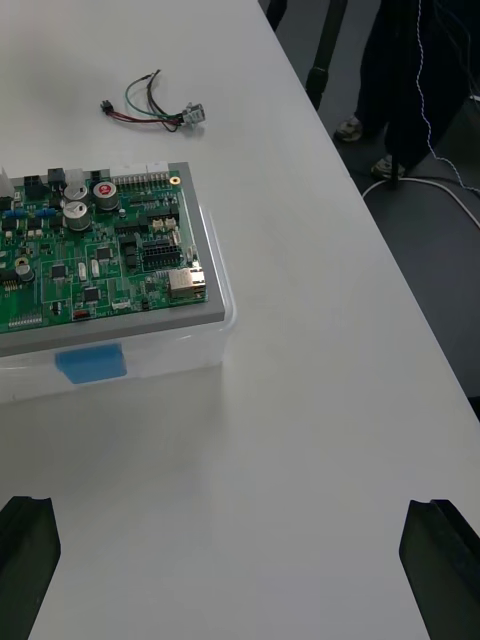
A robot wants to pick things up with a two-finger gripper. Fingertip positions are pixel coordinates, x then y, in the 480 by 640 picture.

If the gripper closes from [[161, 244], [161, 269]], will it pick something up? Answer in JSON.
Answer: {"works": true}

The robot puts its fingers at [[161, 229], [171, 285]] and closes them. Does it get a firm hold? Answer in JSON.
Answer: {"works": false, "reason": "blocked"}

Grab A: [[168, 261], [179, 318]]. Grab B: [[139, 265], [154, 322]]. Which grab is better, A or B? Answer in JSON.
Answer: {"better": "A", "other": "misses"}

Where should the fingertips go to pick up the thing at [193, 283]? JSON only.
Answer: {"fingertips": [[183, 264], [192, 310]]}

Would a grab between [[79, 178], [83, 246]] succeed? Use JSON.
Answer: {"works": true}

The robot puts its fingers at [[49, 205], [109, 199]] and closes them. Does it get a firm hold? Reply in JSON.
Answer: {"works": false, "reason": "blocked"}

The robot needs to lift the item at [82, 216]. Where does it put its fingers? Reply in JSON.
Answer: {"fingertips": [[74, 180], [84, 244]]}

